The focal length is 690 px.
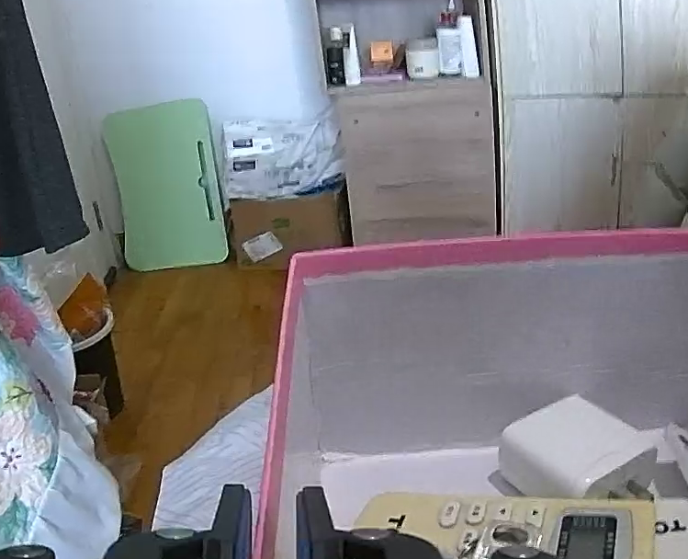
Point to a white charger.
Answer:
(575, 453)

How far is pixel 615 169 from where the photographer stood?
2.009m

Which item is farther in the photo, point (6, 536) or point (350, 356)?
point (6, 536)

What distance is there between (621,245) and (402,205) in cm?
183.1

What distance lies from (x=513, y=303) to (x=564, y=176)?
1.866m

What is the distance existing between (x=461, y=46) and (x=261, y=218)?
2.832ft

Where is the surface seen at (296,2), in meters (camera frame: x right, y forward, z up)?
(-0.138, 2.112, 0.910)

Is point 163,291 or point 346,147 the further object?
point 163,291

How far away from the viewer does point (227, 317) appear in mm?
2092

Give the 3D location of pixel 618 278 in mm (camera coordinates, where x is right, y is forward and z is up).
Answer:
(125, 294, 3)

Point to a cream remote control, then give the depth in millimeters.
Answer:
(527, 525), 246 millimeters

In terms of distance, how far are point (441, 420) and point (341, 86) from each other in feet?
5.796

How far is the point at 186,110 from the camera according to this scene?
7.521ft

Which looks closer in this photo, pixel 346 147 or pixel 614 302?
pixel 614 302

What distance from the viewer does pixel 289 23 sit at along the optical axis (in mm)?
2148

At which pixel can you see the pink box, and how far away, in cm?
(492, 254), 29.0 cm

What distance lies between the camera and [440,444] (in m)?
0.330

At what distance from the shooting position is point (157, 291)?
2.313 metres

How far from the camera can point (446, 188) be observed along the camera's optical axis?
207.4 cm

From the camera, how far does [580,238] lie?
287mm
